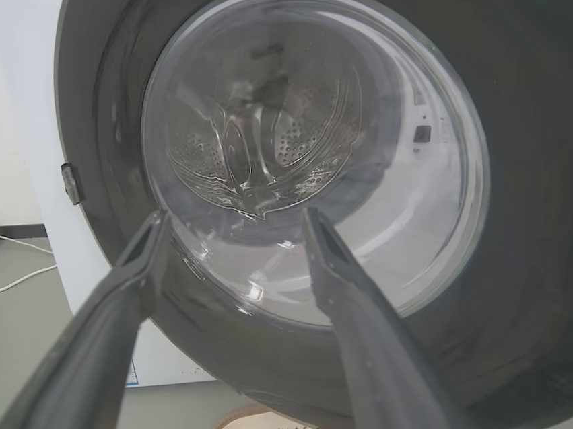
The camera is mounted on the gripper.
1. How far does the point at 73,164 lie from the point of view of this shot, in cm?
Around 33.6 centimeters.
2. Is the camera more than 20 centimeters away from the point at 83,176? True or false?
True.
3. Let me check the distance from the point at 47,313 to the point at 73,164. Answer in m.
Close to 0.603 meters.
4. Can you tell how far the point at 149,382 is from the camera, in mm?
I'd estimate 575 millimeters.
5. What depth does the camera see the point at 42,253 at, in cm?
Estimated at 92.1 centimeters.
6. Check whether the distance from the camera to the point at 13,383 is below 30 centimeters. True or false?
False.
